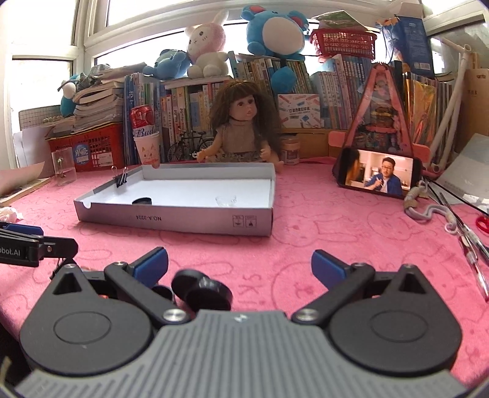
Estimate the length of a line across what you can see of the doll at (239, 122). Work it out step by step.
Physical size ≈ 18.1 cm
Opposite edges: (210, 119), (280, 128)
Size in pixels = √((280 − 210)² + (128 − 119)²) = 71 px
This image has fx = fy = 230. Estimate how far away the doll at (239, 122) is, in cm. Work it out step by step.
Depth = focal length × physical size ÷ size in pixels = 230 × 18.1 ÷ 71 = 58.6 cm
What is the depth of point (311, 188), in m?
0.41
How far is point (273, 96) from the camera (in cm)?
60.3
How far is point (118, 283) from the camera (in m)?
0.07
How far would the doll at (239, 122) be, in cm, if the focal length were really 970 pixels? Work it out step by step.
Depth = focal length × physical size ÷ size in pixels = 970 × 18.1 ÷ 71 = 247.3 cm
